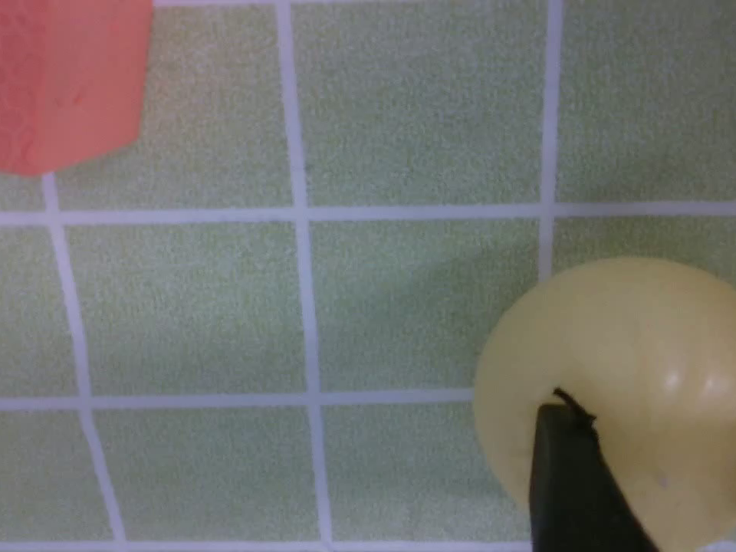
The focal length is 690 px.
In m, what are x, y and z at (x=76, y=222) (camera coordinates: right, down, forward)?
(-0.058, -0.011, 0.142)

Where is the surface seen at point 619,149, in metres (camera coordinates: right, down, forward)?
(0.047, -0.024, 0.129)

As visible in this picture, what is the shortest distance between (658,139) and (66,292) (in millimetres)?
122

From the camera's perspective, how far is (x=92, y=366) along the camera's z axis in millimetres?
152

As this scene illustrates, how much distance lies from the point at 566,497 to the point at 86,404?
11.0 centimetres

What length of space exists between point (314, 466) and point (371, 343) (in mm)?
33

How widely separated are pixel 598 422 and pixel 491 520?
5.9 centimetres

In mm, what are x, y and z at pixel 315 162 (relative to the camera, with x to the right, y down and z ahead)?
(-10, -22, 135)

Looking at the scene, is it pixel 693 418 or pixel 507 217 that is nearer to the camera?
pixel 693 418

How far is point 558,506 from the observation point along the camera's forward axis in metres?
0.086

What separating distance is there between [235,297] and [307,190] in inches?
1.08

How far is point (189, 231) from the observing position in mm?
141

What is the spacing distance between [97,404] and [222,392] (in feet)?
0.092

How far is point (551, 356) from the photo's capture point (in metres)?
0.113

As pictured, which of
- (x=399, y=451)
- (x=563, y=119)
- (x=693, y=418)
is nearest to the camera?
(x=693, y=418)

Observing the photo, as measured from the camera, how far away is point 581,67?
0.125 meters

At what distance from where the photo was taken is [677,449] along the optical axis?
10.4cm

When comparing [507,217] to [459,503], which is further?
[459,503]

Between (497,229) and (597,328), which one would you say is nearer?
(597,328)

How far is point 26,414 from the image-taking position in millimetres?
157

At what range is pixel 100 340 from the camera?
0.492 ft

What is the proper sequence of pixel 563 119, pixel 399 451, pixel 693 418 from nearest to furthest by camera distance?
pixel 693 418 → pixel 563 119 → pixel 399 451

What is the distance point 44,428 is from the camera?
0.158 metres
